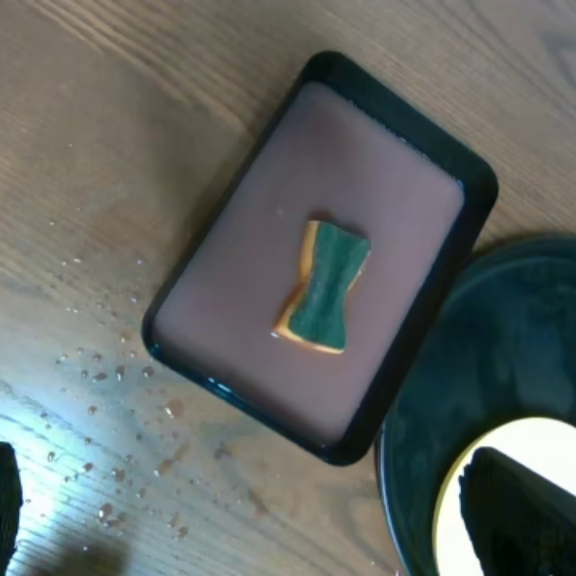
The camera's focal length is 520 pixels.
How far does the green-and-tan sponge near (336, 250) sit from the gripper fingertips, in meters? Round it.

The green-and-tan sponge near (336, 250) is 0.32 meters away.

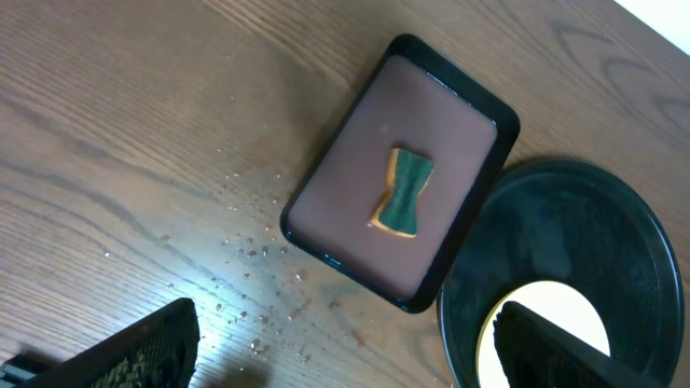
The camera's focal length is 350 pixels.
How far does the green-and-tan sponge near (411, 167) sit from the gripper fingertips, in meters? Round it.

The green-and-tan sponge near (411, 167) is 0.32 meters away.

